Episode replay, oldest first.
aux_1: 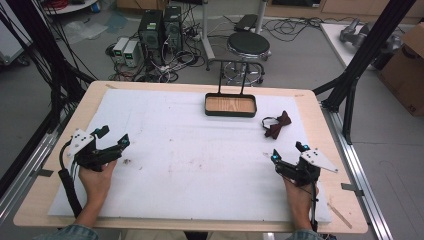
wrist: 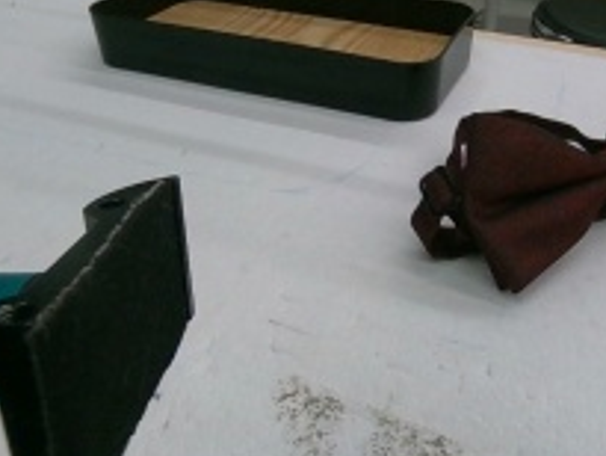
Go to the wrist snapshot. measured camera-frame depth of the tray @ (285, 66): 30.8 cm.
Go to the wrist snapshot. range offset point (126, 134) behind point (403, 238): 7.1 cm.
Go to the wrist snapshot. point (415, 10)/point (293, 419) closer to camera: Point (293, 419).
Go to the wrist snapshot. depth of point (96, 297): 7.7 cm.
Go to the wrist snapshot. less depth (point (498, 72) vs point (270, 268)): Point (270, 268).
